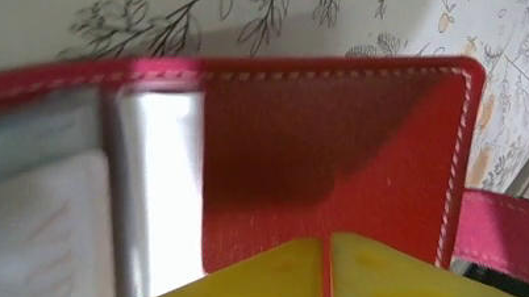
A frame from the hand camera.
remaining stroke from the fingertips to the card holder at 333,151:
0.4 inches
